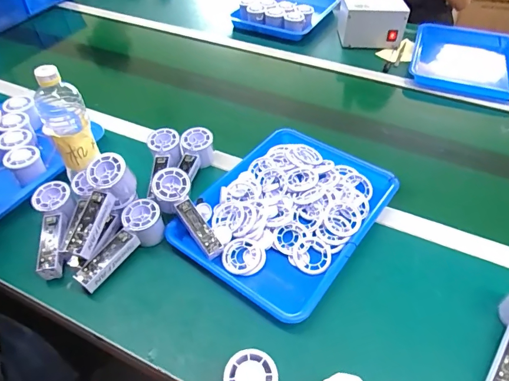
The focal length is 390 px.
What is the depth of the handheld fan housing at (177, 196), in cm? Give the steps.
Opposite edges: (162, 169), (211, 259)
True size ≈ 15.8 cm
Apparent size = √((211 − 162)² + (259 − 169)²) = 102 px
Depth = focal length × true size ÷ apparent size = 390 × 15.8 ÷ 102 = 60.4 cm
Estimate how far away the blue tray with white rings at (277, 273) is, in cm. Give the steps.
Opposite edges: (331, 146), (231, 288)
True size ≈ 28.9 cm
Apparent size = √((331 − 231)² + (288 − 146)²) = 174 px
Depth = focal length × true size ÷ apparent size = 390 × 28.9 ÷ 174 = 64.8 cm
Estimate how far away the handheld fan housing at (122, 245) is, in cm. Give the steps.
Opposite edges: (81, 285), (159, 207)
True size ≈ 16.4 cm
Apparent size = √((159 − 81)² + (285 − 207)²) = 110 px
Depth = focal length × true size ÷ apparent size = 390 × 16.4 ÷ 110 = 58.1 cm
